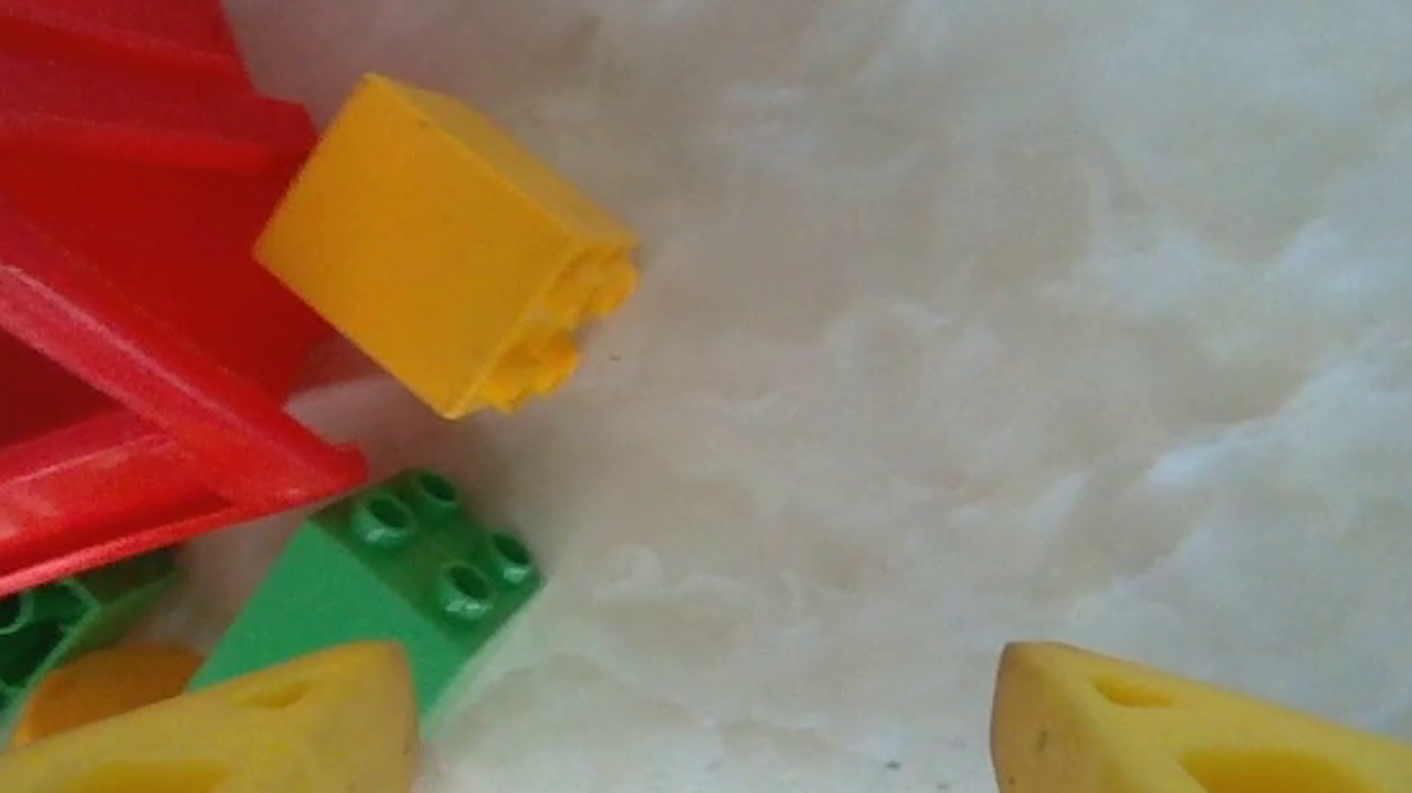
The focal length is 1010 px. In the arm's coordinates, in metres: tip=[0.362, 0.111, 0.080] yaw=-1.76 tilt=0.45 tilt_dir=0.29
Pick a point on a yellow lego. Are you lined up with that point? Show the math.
Yellow lego: at (423, 231)
Going straight down, the gripper lands at: (797, 509)
Error right in the image ≈ -0.048 m
Error up in the image ≈ 0.045 m
Image right, in the arm's axes = (cos(yaw), sin(yaw)) = (cos(-1.76), sin(-1.76)) = (-0.188, -0.982)
Image up, in the arm's axes = (-sin(yaw), cos(yaw)) = (0.982, -0.188)
Move = error right × image right + error up × image up = -0.048 × (-0.188, -0.982) + 0.045 × (0.982, -0.188) = (0.053, 0.039) m
Goal = tip + move = (0.362, 0.111) + (0.053, 0.039) = (0.415, 0.150) m
Length of the move = √(0.053² + 0.039²) = 0.066 m
Lined up (within 0.02 m)? 0.066 ≥ 0.02, so no
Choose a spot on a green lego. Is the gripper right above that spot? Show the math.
Green lego: at (387, 564)
Going straight down, the gripper lands at: (797, 509)
Error right in the image ≈ -0.057 m
Error up in the image ≈ -0.004 m
Image right, in the arm's axes = (cos(yaw), sin(yaw)) = (cos(-1.76), sin(-1.76)) = (-0.188, -0.982)
Image up, in the arm's axes = (-sin(yaw), cos(yaw)) = (0.982, -0.188)
Move = error right × image right + error up × image up = -0.057 × (-0.188, -0.982) + (-0.004) × (0.982, -0.188) = (0.007, 0.057) m
Goal = tip + move = (0.362, 0.111) + (0.007, 0.057) = (0.369, 0.168) m
Length of the move = √(0.007² + 0.057²) = 0.057 m
Lined up (within 0.02 m)? 0.057 ≥ 0.02, so no
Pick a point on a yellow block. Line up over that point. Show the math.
Yellow block: at (121, 679)
Going straight down, the gripper lands at: (797, 509)
Error right in the image ≈ -0.115 m
Error up in the image ≈ -0.031 m
Image right, in the arm's axes = (cos(yaw), sin(yaw)) = (cos(-1.76), sin(-1.76)) = (-0.188, -0.982)
Image up, in the arm's axes = (-sin(yaw), cos(yaw)) = (0.982, -0.188)
Move = error right × image right + error up × image up = -0.115 × (-0.188, -0.982) + (-0.031) × (0.982, -0.188) = (-0.009, 0.119) m
Goal = tip + move = (0.362, 0.111) + (-0.009, 0.119) = (0.353, 0.230) m
Length of the move = √((-0.009)² + 0.119²) = 0.119 m
Lined up before moving (within 0.02 m)? 0.119 ≥ 0.02, so no
